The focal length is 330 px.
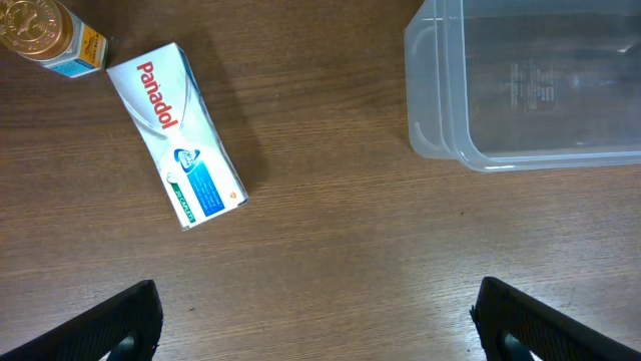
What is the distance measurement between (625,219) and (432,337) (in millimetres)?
205

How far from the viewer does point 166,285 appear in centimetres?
25.7

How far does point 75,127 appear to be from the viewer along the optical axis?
24.6cm

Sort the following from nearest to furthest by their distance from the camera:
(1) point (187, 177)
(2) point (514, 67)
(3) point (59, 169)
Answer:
(1) point (187, 177) → (3) point (59, 169) → (2) point (514, 67)

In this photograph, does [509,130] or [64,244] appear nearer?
[64,244]

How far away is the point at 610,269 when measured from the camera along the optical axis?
0.955 ft

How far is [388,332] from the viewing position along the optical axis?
275mm

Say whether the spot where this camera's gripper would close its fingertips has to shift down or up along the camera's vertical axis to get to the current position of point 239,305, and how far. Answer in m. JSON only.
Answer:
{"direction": "down", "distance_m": 0.067}

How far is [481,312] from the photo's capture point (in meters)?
0.093

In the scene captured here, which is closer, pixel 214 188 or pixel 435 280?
pixel 214 188

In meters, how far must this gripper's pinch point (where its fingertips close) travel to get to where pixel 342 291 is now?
0.185

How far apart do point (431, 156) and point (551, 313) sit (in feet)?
0.657

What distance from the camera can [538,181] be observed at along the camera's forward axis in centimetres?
28.2

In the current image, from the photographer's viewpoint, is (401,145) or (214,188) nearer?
(214,188)

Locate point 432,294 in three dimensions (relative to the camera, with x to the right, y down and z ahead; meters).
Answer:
(0.094, 0.097, 0.277)

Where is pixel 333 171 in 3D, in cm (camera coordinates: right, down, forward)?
(0.9, -0.8, 26.5)

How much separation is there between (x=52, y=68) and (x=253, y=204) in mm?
163

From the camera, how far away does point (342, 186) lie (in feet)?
0.874

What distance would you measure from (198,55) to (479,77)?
0.230 meters

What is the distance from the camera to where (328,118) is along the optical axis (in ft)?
0.863

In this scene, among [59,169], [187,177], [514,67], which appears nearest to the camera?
[187,177]

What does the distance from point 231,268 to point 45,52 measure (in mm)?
188

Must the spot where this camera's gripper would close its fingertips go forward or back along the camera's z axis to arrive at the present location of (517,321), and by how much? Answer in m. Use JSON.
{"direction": "back", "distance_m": 0.019}

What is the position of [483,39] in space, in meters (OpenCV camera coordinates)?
(0.136, -0.119, 0.272)

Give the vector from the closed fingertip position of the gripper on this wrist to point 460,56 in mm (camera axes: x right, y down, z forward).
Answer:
(72, -98, 72)

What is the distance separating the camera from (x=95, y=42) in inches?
8.93

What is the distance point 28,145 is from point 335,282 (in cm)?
25.9
